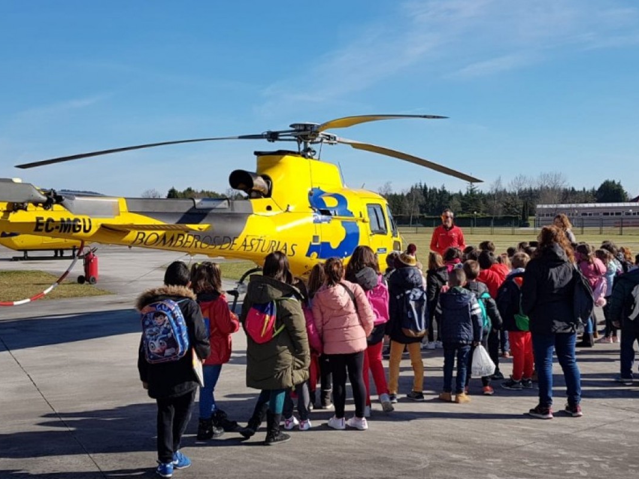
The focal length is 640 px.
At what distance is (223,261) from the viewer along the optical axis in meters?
32.5

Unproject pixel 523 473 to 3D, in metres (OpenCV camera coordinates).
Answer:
(1.60, 1.84, 5.04)

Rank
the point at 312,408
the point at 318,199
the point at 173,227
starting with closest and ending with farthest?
the point at 312,408, the point at 173,227, the point at 318,199

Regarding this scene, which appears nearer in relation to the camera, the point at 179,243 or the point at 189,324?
the point at 189,324

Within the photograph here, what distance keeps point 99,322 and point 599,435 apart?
10560mm

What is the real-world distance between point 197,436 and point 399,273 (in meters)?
2.78

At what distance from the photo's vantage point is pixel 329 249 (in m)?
12.1

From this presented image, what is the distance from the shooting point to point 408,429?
630 cm

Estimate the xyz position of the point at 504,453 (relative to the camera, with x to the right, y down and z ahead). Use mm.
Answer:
(1595, 1845, 5535)

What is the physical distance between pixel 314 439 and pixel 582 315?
3080 millimetres

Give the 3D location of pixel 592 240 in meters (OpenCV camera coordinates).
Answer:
(20.61, 0.07, 48.43)

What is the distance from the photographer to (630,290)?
307 inches

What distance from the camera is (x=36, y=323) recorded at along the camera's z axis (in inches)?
534

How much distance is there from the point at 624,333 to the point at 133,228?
7074mm

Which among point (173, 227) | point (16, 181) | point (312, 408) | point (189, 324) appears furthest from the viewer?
point (173, 227)

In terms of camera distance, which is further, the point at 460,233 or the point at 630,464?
the point at 460,233

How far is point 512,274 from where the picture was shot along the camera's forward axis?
810cm

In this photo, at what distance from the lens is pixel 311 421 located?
6.64 meters

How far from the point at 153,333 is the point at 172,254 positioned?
35192 millimetres

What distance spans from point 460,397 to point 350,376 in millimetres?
1602

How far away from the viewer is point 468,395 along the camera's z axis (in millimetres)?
7593

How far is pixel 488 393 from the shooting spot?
7.56 meters

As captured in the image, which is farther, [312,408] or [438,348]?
[438,348]
